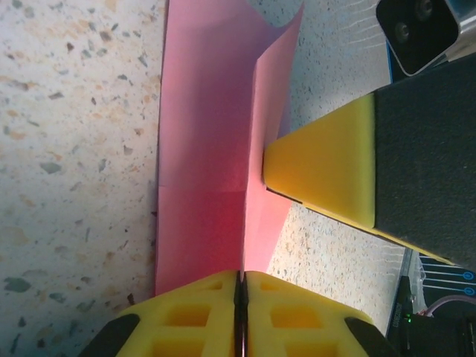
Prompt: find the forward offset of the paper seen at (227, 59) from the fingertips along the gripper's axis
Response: 2.6 in

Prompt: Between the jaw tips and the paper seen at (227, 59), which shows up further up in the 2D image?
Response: The paper seen at (227, 59)

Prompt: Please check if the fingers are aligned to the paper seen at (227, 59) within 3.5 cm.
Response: No

